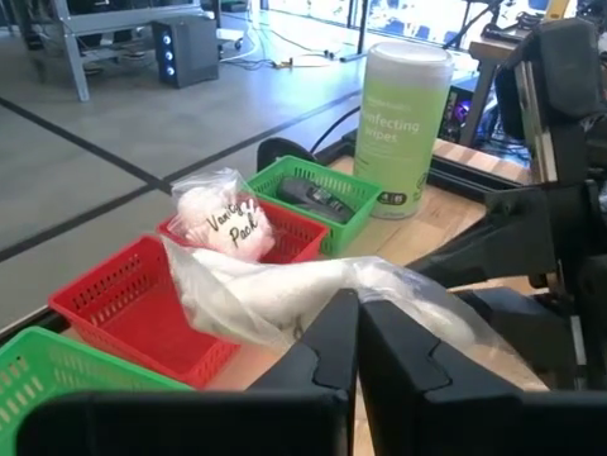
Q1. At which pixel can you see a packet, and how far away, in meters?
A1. (283, 281), 0.129 meters

